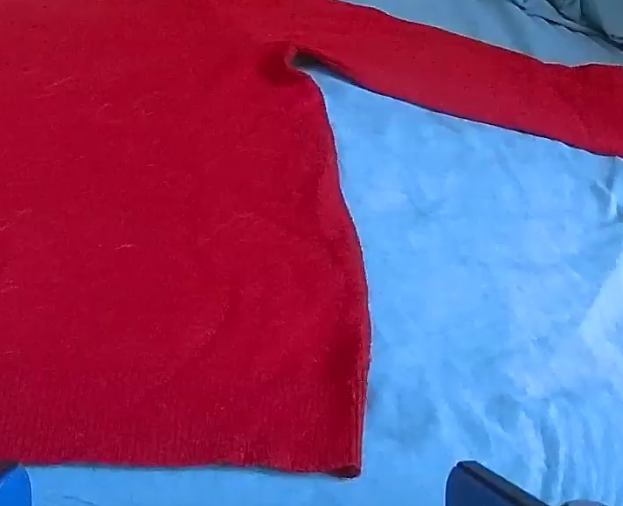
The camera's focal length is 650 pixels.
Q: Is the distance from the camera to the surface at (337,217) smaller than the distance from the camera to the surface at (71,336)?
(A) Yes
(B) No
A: B
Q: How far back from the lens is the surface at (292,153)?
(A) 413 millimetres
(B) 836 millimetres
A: A
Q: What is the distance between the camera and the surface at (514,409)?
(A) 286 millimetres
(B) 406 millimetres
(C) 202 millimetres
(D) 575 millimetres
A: A
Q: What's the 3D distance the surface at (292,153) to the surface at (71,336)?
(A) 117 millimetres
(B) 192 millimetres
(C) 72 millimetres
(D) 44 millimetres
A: B
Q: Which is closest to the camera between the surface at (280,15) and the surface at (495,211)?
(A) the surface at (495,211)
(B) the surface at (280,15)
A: A
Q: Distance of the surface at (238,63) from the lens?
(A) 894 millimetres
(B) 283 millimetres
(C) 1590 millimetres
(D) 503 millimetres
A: D
